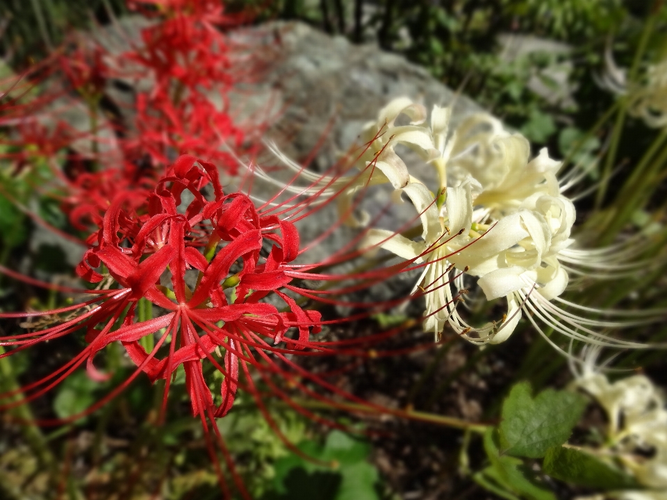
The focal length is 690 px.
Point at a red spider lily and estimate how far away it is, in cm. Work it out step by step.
Location: (183, 130)
Endpoints: (137, 123), (241, 137)
Size in pixels = sqrt((241 - 137)^2 + (137 - 123)^2) = 105 px
True size ≈ 10.2 cm
Distance = focal length * true size / size in pixels = 690 * 10.2 / 105 = 67.0 cm
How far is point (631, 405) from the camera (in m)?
0.550
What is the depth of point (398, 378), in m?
0.779
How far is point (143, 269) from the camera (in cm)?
33.4
